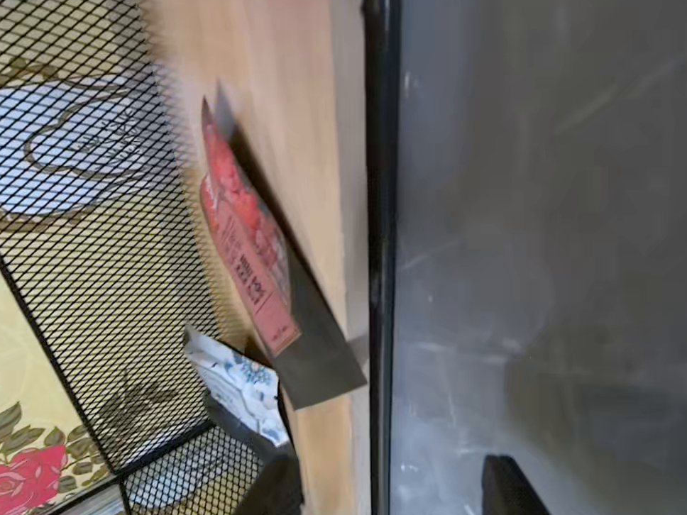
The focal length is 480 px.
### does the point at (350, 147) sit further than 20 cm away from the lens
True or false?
False

